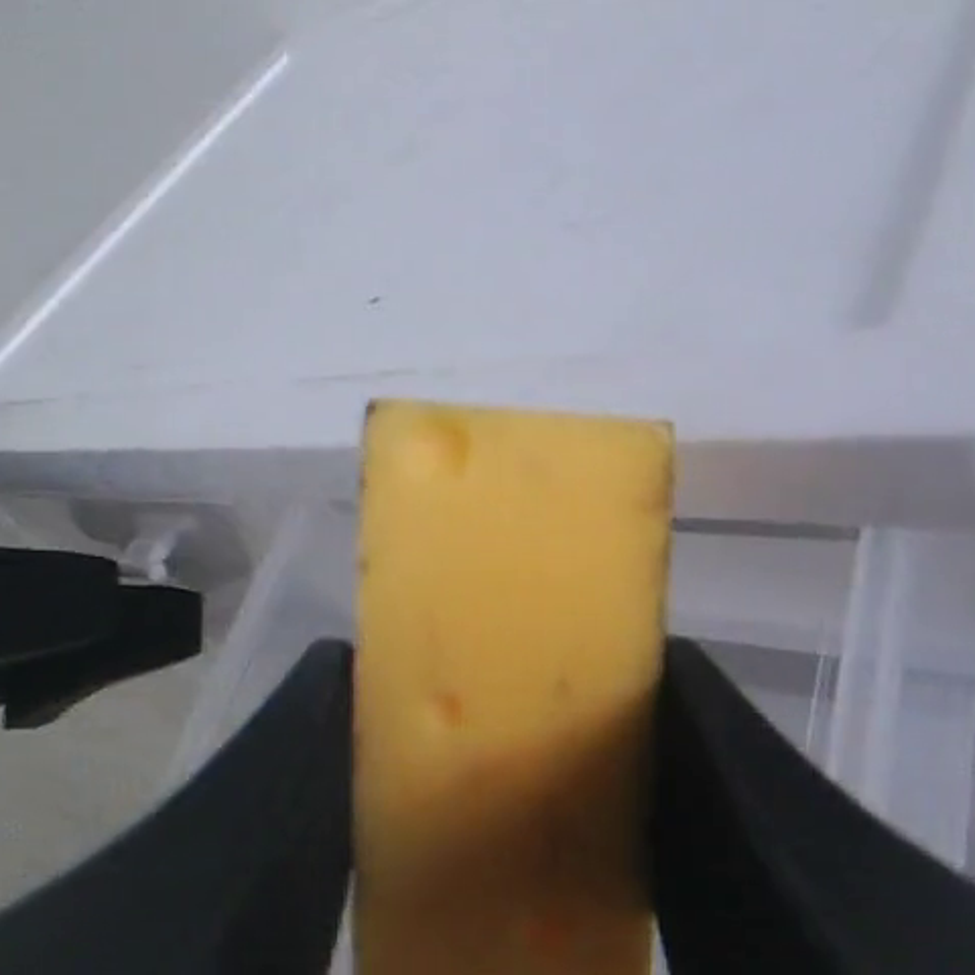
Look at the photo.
To aim straight at the sponge located at (x=510, y=612), how far up or down in the gripper's frame should the gripper travel? Tell me briefly.
Jog 0.8in up.
How far is the sponge located at (x=510, y=612) from me, looking through this camera? Tell me briefly.
4.0in.
